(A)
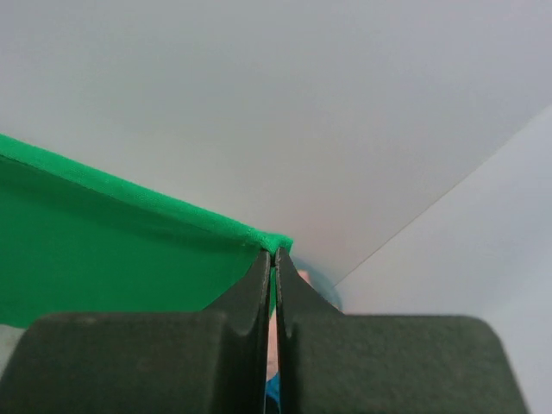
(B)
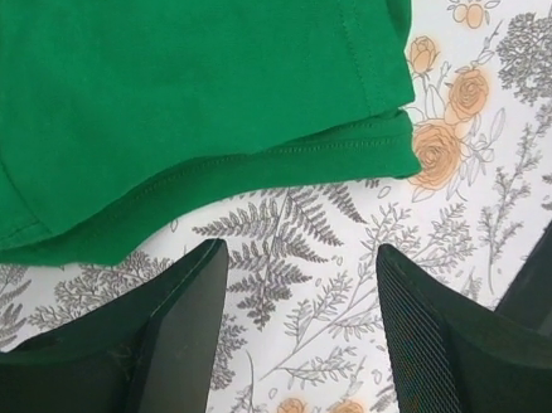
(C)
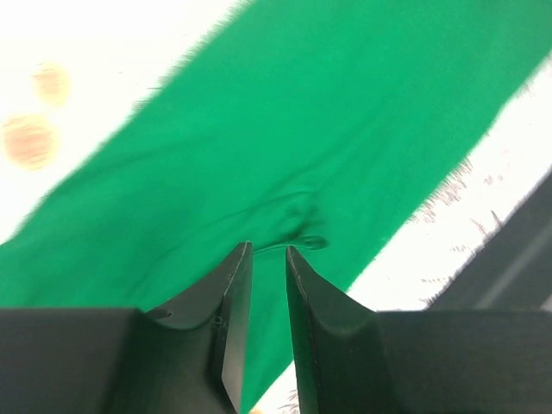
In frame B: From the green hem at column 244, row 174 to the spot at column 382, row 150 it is 2.5 inches.
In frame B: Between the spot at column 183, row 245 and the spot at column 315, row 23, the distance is 4.8 inches.
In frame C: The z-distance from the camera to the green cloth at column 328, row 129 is 10.1 inches.
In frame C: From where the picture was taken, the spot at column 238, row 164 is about 9.7 inches away.
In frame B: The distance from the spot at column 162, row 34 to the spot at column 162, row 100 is 0.9 inches.
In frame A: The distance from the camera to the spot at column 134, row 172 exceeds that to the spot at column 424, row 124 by 6.5 inches.
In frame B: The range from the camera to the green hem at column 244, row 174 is 8.8 inches.
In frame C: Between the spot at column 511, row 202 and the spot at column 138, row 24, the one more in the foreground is the spot at column 138, row 24.
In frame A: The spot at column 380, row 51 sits 18.4 inches from the camera.
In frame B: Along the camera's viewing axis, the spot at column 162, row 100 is 7.1 inches out.
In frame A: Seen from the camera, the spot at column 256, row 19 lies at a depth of 18.6 inches.
